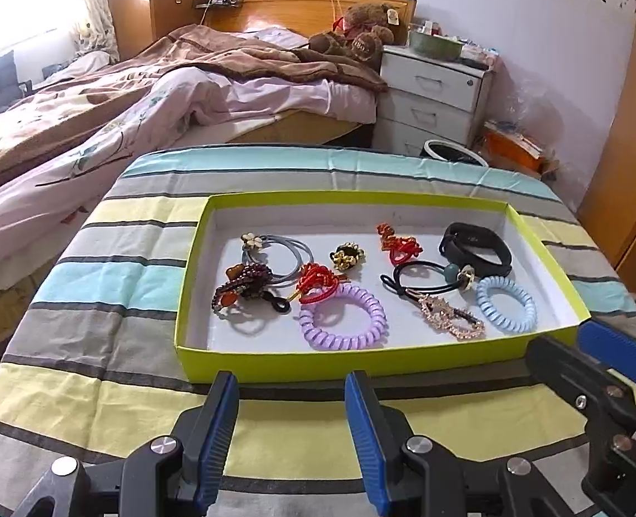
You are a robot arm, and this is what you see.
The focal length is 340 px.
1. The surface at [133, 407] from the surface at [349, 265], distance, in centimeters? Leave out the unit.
17.2
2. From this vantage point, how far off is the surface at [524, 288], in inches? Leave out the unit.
10.0
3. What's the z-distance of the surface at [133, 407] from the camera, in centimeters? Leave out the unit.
15.5
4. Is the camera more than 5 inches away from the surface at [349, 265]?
yes
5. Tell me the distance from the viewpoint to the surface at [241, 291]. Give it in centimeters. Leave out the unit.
20.9
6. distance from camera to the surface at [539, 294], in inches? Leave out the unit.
9.8
